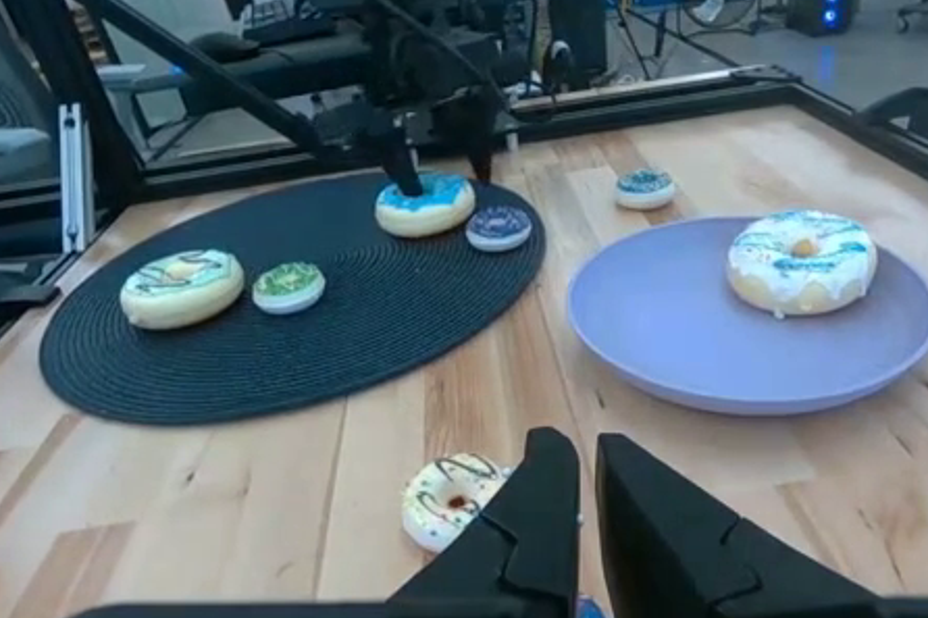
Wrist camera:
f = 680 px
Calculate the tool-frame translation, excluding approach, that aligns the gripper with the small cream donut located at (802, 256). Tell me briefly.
Go 14.9 cm to the right and 3.3 cm down.
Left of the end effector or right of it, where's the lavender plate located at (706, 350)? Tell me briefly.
My answer: right.
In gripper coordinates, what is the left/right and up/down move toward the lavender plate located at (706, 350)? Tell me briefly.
Shift 9.1 cm to the right and 7.7 cm down.
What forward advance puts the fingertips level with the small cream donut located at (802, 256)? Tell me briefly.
Roughly 28.2 cm.
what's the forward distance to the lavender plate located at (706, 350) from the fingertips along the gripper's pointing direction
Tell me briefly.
25.0 cm along the approach axis.
